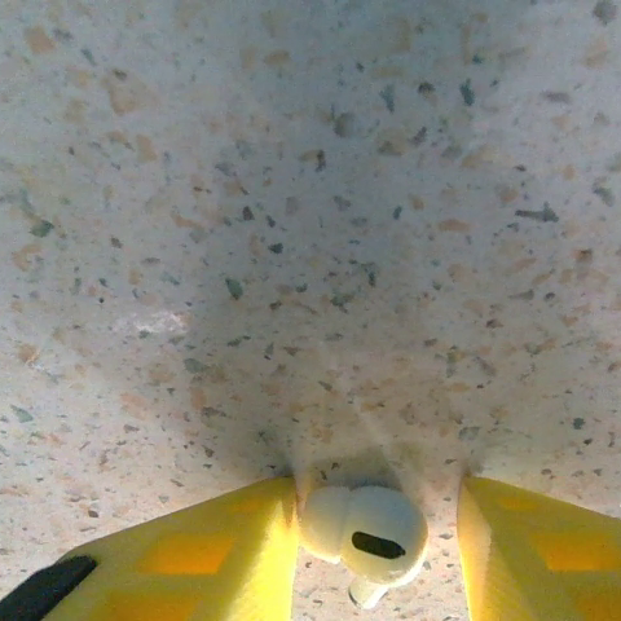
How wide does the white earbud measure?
Around 2.1 cm.
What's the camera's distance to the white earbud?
Around 8.4 cm.
